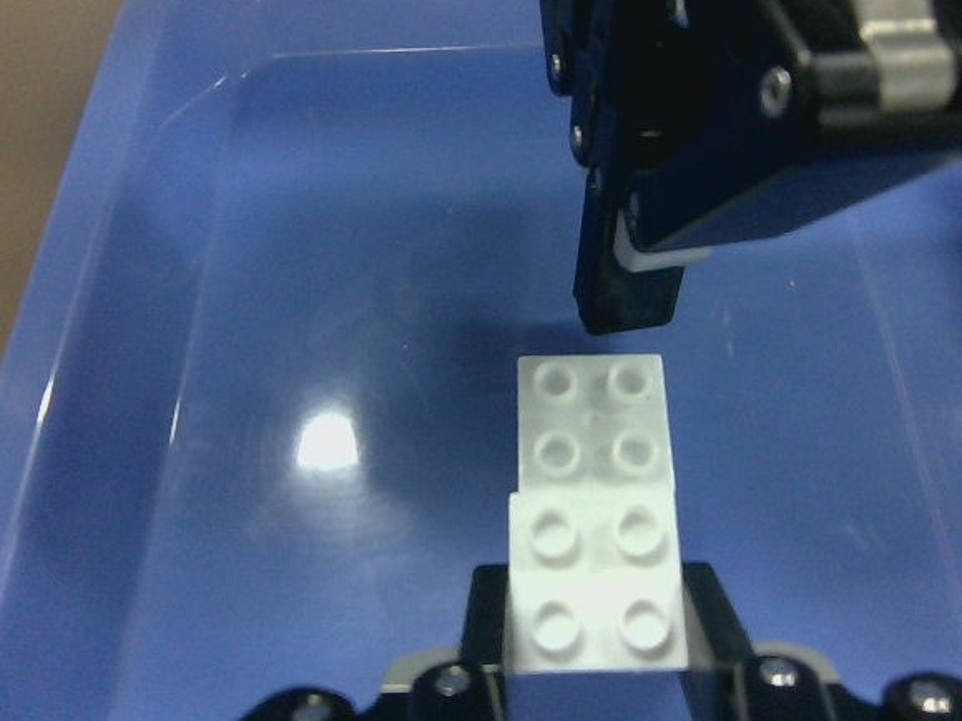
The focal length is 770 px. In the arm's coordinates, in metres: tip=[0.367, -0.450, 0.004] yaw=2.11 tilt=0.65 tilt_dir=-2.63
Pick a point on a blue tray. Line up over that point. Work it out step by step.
Blue tray: at (132, 269)
Where the gripper would land: (592, 613)
Offset right in the image ≈ -0.107 m
Offset up in the image ≈ 0.077 m
Image right, in the arm's axes = (cos(yaw), sin(yaw)) = (cos(2.11), sin(2.11)) = (-0.513, 0.858)
Image up, in the arm's axes = (-sin(yaw), cos(yaw)) = (-0.858, -0.513)
Move = offset right × image right + offset up × image up = -0.107 × (-0.513, 0.858) + 0.077 × (-0.858, -0.513) = (-0.011, -0.131) m
Target = tip + move = (0.367, -0.450) + (-0.011, -0.131) = (0.356, -0.581) m
Distance to move = √((-0.011)² + (-0.131)²) = 0.131 m
Lined up already (within 0.02 m)? 0.131 ≥ 0.02, so no
